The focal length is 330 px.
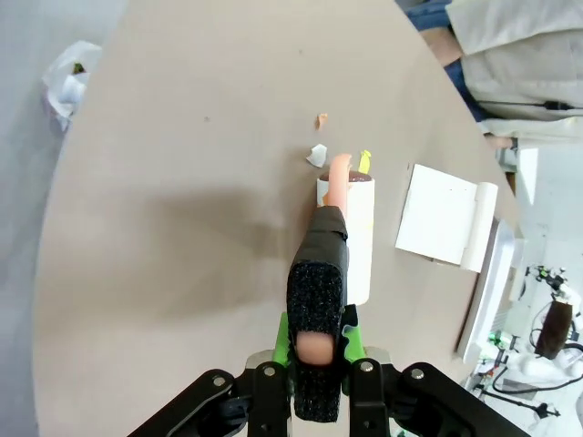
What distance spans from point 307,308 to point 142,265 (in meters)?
0.118

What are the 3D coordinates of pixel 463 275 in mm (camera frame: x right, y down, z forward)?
(334, 101, 579)

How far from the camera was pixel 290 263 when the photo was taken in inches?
10.22

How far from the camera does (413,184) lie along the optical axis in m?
0.367

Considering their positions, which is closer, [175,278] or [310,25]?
[175,278]

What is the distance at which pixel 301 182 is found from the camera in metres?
0.254

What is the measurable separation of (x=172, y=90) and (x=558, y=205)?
3981 mm

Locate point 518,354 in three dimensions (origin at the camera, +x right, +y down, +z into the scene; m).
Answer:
(1.395, 0.807, 1.576)

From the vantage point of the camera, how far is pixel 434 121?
39.4cm

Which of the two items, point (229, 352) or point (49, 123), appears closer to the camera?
point (229, 352)

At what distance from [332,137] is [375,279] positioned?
0.547 feet

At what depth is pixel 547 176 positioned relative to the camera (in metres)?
2.945

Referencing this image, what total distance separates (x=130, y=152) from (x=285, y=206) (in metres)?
0.120

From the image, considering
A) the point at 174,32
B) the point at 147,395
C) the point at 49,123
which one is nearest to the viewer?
the point at 174,32

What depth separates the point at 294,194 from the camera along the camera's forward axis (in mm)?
252

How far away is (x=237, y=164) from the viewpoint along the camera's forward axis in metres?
0.213

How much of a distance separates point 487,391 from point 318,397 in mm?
2526

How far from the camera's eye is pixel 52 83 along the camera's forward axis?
24.49 inches

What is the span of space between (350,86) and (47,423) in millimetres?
354

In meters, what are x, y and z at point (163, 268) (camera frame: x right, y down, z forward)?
(-0.078, 0.027, 0.190)

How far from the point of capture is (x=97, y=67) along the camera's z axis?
0.465 ft

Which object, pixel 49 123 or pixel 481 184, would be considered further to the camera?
pixel 49 123

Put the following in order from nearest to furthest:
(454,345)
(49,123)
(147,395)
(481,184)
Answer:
(147,395)
(481,184)
(454,345)
(49,123)
